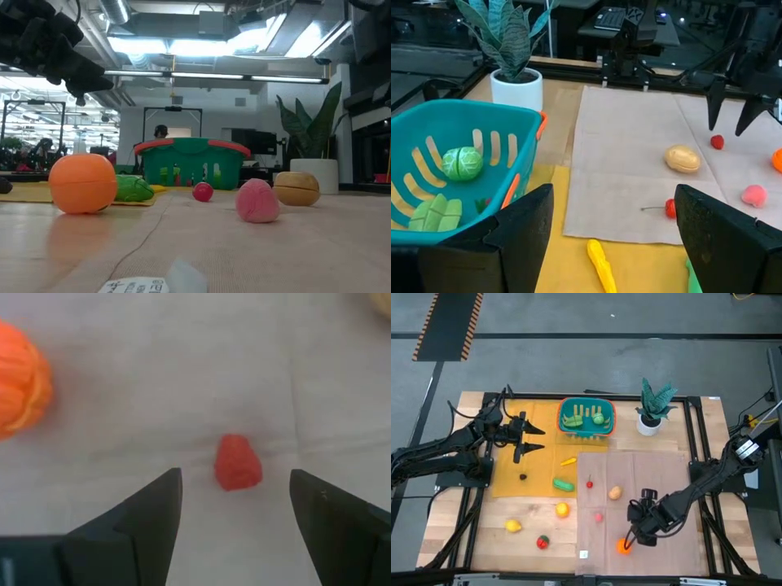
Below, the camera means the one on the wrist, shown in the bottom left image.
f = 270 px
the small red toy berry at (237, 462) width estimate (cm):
2.2
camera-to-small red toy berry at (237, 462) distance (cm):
12.3
